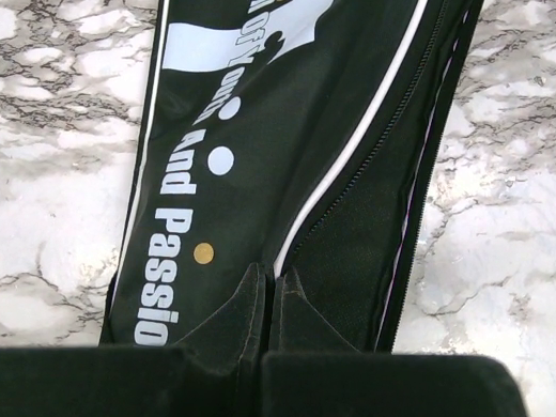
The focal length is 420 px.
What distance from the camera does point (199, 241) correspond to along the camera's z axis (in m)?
0.185

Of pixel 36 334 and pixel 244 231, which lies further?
pixel 36 334

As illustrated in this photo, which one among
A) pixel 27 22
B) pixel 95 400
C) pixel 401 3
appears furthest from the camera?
pixel 27 22

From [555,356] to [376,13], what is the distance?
213 mm

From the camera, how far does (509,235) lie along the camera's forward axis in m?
0.241

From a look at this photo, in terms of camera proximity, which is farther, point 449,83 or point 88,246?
point 449,83

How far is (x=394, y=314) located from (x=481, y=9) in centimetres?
20.0

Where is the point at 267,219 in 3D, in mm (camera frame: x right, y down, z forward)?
(-4, 5, 170)

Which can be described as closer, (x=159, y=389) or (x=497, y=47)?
(x=159, y=389)

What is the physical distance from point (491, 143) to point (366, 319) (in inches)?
5.12

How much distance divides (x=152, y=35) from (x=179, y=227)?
130 millimetres

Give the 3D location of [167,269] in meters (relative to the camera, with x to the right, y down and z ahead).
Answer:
(-0.050, 0.028, 0.189)

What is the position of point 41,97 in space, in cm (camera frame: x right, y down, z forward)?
(-13.5, -6.3, 24.5)

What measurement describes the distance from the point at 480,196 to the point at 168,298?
185 mm

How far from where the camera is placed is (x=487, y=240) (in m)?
0.240

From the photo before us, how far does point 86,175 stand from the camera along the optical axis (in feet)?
0.783

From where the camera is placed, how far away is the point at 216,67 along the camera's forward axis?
24.4 centimetres

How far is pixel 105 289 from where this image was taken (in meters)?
0.230

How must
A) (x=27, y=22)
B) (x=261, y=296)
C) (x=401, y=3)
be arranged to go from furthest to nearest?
(x=27, y=22) → (x=401, y=3) → (x=261, y=296)

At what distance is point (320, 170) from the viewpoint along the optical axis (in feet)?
0.493

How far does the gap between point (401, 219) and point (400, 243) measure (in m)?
0.014

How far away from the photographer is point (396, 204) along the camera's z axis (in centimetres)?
24.6

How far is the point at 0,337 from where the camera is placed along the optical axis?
0.734 feet
